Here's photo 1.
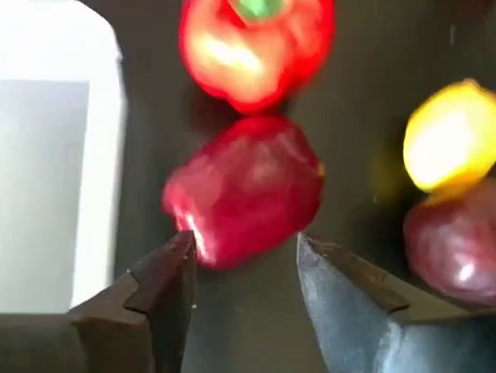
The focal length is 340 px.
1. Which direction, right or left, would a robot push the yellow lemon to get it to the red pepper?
Left
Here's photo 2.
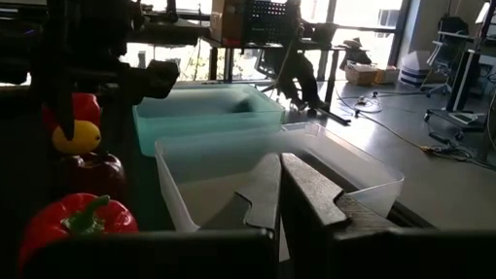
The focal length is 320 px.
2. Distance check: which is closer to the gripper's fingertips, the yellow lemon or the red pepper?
The red pepper
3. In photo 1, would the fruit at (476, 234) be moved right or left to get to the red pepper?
Left
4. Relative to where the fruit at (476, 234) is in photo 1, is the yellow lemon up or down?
Up
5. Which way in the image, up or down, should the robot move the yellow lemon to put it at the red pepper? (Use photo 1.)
Down
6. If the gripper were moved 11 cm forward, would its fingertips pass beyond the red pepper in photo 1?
Yes
